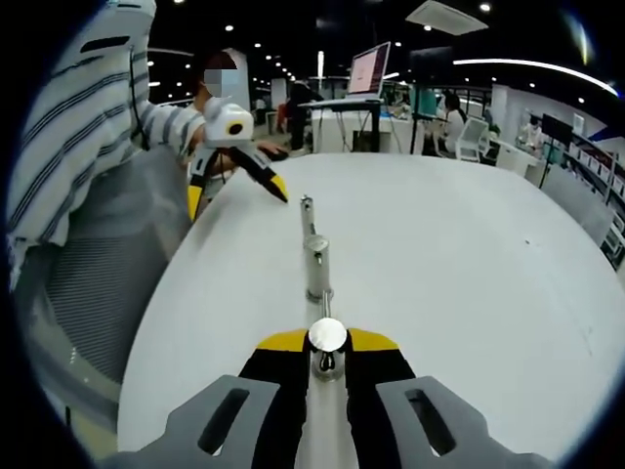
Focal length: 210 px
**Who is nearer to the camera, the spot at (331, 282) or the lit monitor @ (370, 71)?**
the spot at (331, 282)

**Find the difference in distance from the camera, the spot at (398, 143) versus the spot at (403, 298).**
about 157.2 centimeters

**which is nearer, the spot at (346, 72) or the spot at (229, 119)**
the spot at (229, 119)

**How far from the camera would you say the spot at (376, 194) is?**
about 36.1 centimeters

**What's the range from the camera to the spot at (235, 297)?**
about 19.0 centimeters

